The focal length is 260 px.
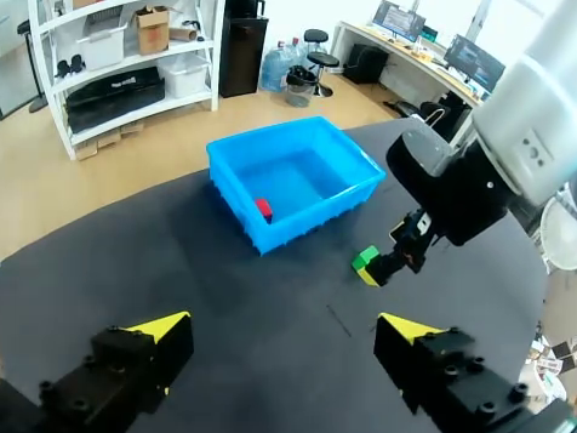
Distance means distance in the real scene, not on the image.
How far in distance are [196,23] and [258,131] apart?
5.433 feet

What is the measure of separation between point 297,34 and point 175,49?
125.8 centimetres

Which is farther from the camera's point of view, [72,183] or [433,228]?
[72,183]

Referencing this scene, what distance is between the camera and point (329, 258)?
350 mm

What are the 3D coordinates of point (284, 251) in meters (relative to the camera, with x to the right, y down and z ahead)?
(-0.006, 0.048, 0.344)

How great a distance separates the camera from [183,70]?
1.384 meters

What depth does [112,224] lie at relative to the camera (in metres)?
0.309

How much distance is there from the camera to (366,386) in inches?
9.85

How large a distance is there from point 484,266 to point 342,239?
0.333 metres

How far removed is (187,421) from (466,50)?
3.066 metres

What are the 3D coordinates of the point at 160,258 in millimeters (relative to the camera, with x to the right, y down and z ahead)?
(-166, 54, 299)

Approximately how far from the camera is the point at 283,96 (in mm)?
2072

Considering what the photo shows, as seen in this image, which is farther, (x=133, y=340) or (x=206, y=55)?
(x=206, y=55)

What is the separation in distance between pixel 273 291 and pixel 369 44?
10.293 ft

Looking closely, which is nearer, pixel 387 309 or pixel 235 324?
pixel 235 324

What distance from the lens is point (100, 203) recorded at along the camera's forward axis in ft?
3.678

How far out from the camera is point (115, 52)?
0.940 m

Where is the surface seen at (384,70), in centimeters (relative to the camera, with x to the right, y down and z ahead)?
(118.1, -178.2, 259.6)

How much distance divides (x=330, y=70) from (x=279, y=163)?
2749 millimetres

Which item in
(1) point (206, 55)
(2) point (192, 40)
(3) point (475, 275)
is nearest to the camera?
(3) point (475, 275)

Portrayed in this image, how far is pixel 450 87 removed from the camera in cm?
167.5

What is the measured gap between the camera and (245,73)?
1.809 m

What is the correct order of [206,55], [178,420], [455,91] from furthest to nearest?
[455,91], [206,55], [178,420]
